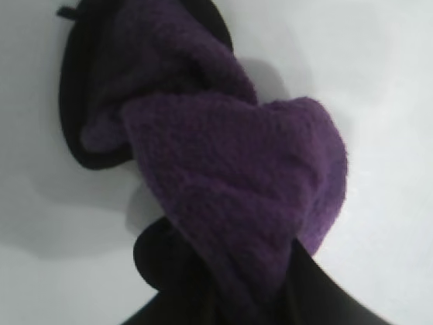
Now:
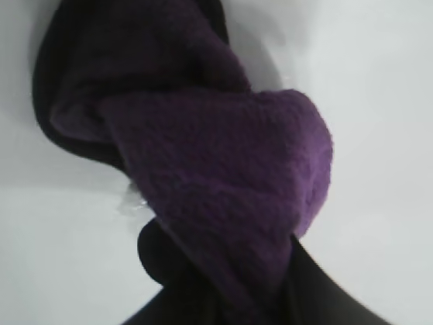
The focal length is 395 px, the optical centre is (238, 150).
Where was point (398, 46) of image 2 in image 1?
out of view
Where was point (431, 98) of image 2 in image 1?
out of view
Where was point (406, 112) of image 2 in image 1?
out of view
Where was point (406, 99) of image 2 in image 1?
out of view
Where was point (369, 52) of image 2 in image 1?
out of view
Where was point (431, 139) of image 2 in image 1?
out of view
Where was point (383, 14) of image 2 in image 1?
out of view
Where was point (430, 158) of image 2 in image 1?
out of view
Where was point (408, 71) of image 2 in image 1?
out of view
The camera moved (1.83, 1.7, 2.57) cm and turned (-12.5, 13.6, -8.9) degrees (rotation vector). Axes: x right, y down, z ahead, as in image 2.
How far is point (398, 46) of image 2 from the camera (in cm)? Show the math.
In image 1: out of view, so can't triangulate
Depth ≈ 15.5 cm
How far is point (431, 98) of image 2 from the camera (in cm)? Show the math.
In image 1: out of view, so can't triangulate
Depth ≈ 17.3 cm
